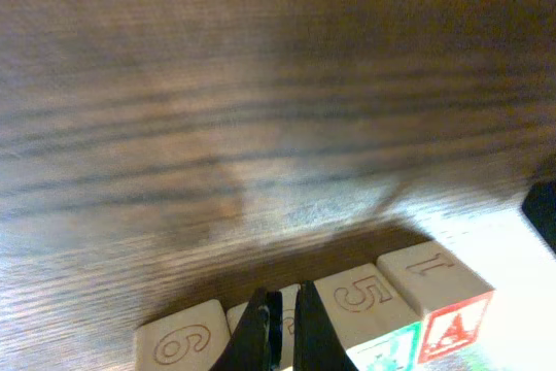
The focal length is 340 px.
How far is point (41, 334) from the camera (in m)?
0.102
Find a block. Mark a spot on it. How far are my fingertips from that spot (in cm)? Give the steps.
Where the fingertips would meet: at (272, 304), depth ≈ 9.5 cm
Block: at (447, 294), depth ≈ 11.8 cm
Forward = object depth - fingertip depth = 11.8 - 9.5 = 2.3 cm
Right of the fingertips ≈ 6.2 cm
Down from the fingertips ≈ 0.5 cm
Total distance = √(forward² + right² + down²) = √(2.3² + 6.2² + 0.5²) = 6.6 cm
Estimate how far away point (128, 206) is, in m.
0.093
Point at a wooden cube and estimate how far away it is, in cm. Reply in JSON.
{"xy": [374, 319], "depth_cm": 11.4}
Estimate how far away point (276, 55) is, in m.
0.087
